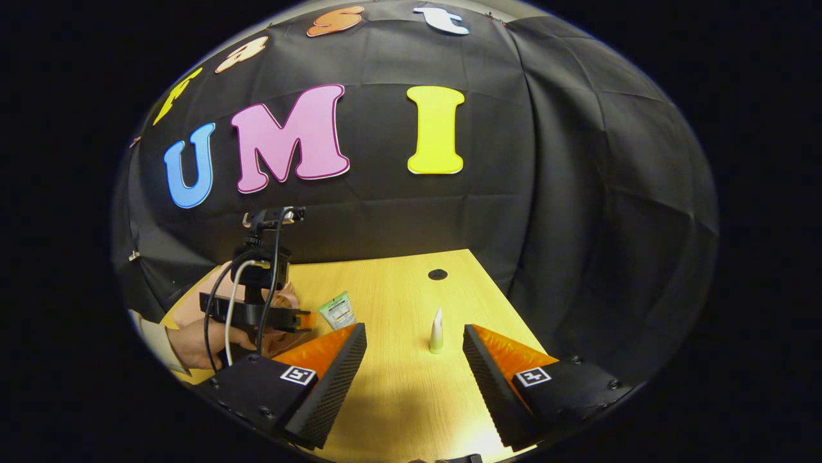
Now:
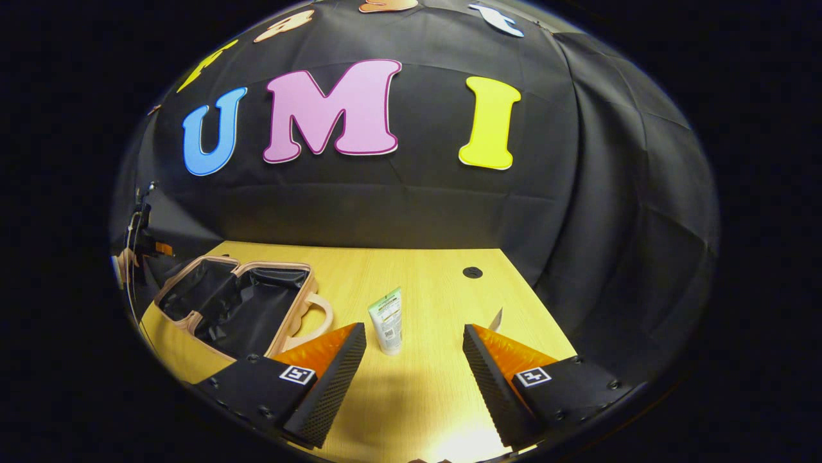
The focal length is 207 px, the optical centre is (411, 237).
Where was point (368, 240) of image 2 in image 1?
[340, 254]
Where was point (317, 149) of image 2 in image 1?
[281, 177]
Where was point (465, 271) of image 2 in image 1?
[430, 274]
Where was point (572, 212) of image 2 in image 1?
[537, 204]
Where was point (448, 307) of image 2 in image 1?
[415, 310]
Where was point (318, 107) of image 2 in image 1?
[276, 138]
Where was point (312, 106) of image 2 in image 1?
[271, 138]
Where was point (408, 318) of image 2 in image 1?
[375, 321]
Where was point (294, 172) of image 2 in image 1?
[265, 199]
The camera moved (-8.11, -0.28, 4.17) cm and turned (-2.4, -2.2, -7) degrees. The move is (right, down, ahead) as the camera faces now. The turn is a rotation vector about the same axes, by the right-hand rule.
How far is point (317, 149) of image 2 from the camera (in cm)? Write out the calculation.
Same point in image 1: (281, 177)
Lens distortion: too large to triangulate
Depth by eye ≈ 43.2 cm
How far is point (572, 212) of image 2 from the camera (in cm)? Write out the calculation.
Same point in image 1: (537, 204)
Lens distortion: too large to triangulate
Depth by eye ≈ 56.6 cm
